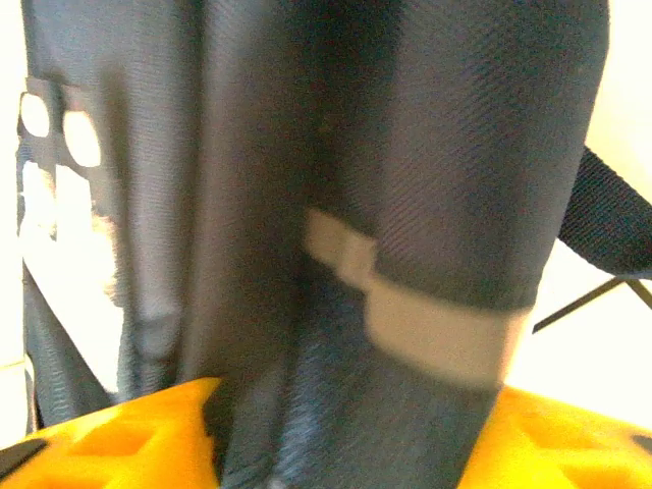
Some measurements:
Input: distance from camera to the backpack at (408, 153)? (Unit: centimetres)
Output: Roughly 6.8 cm.
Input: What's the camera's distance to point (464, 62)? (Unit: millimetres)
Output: Roughly 61 mm.
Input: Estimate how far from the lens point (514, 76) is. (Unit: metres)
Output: Roughly 0.060 m.
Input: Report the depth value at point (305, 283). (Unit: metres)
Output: Roughly 0.091 m.
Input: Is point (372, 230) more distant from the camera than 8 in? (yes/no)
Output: No.
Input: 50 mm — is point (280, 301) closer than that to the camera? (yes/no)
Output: No.
